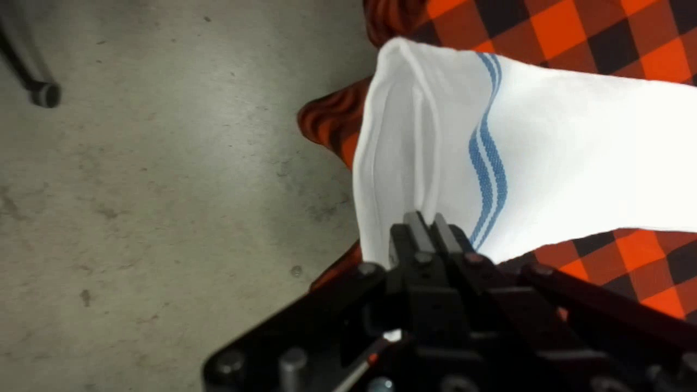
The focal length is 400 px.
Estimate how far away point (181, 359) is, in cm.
121.7
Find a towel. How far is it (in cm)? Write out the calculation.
Pixel: (531, 150)
Edges: (524, 64), (524, 252)
Span in pixels = 252 - 64 = 188 px
True span ~ 9.7 cm
Distance from the camera = focal length * true span / span in pixels = 400 * 9.7 / 188 = 20.6 cm
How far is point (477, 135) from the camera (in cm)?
18.3
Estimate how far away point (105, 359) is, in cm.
120.3
